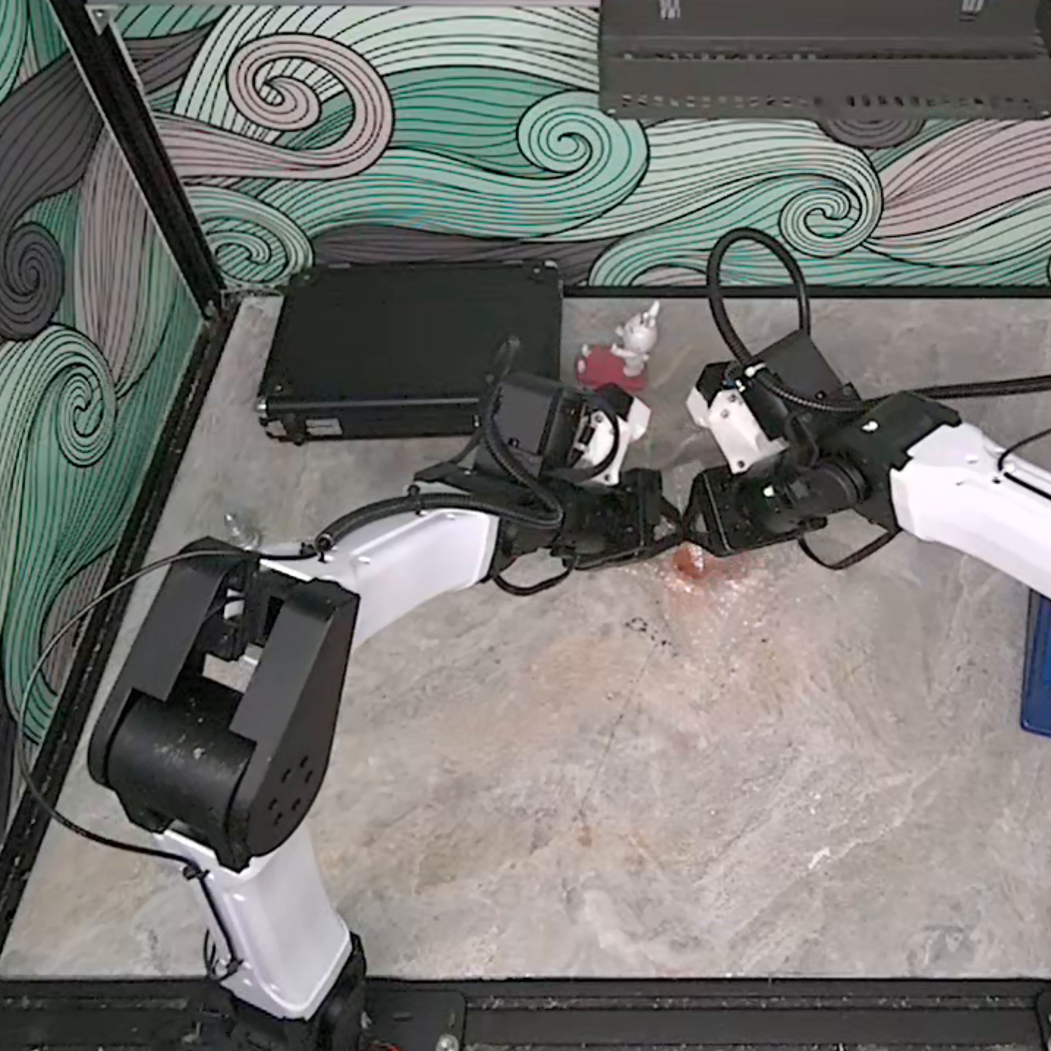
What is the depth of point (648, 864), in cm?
83.4
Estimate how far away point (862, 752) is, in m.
0.894
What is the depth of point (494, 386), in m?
0.765
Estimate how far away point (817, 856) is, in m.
0.841
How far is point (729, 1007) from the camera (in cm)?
77.8
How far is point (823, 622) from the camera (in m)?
0.968
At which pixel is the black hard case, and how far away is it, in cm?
(348, 356), 116.3 cm
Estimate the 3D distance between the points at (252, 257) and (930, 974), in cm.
100.4
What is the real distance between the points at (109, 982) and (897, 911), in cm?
59.1
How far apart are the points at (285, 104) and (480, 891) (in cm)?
77.0
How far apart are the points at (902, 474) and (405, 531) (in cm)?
29.1
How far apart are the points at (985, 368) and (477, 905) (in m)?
0.732
